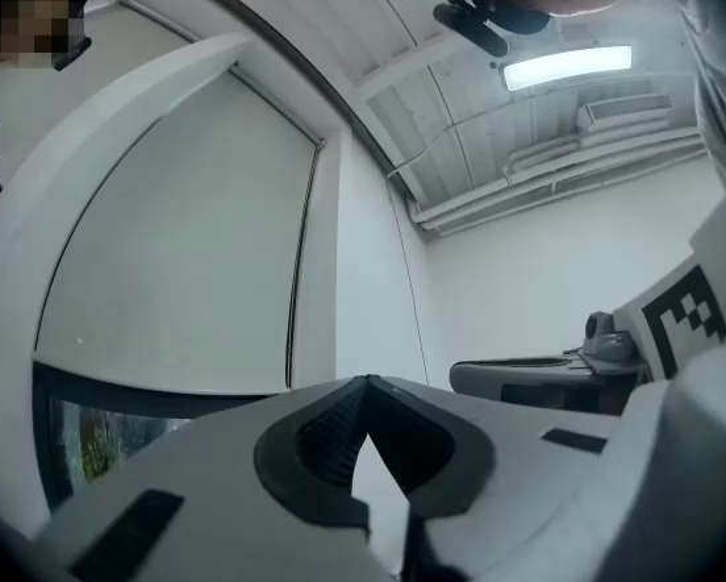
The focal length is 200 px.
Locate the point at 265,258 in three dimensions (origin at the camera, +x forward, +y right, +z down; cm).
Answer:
(67.2, -35.7, -11.6)

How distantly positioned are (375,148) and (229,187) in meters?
1.313

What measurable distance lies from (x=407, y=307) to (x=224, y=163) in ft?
3.744

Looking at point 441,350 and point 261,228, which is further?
point 441,350

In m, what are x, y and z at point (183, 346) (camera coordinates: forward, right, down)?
(0.395, -0.456, 0.148)

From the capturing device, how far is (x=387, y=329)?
88.8 cm

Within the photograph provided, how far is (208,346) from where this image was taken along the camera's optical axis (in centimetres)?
45.2

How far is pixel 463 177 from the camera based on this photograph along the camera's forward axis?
1.738 m

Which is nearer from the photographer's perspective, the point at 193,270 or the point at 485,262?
the point at 193,270

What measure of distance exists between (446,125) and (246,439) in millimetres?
1995

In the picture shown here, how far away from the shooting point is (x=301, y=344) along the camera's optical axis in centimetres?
67.7

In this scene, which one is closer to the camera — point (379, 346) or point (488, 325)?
point (379, 346)

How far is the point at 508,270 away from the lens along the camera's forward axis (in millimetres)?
1672

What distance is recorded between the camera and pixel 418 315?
1.325 meters

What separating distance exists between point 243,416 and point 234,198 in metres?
0.775

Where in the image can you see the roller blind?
(175,252)

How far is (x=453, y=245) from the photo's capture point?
6.789 feet

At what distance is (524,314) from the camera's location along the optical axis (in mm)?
1489
